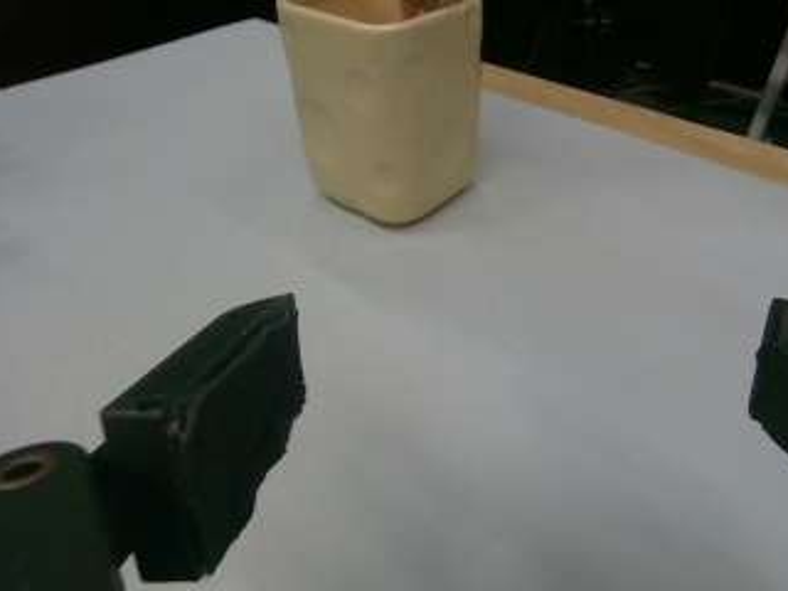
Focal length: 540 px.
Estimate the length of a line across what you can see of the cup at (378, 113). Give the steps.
Actual span: about 9.7 cm
Edges: (299, 113), (478, 113)
Span in the image = 478 - 299 = 179 px
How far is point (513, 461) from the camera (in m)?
0.202
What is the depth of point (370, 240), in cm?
30.1
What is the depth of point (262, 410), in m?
0.077
